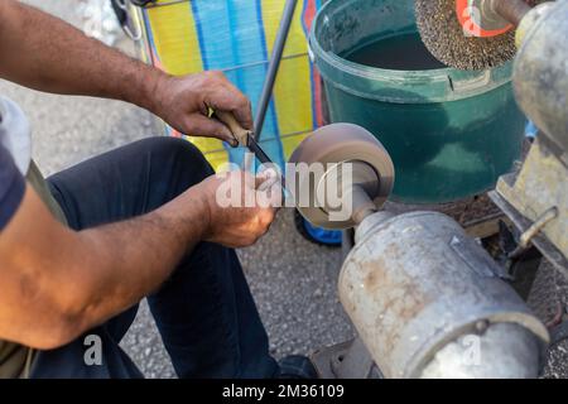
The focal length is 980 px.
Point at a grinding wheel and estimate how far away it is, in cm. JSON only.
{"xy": [340, 154], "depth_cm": 122.1}
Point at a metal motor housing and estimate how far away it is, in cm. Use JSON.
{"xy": [436, 301], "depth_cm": 98.0}
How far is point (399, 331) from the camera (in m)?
0.993
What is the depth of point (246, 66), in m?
1.668
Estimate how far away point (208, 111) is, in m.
1.345
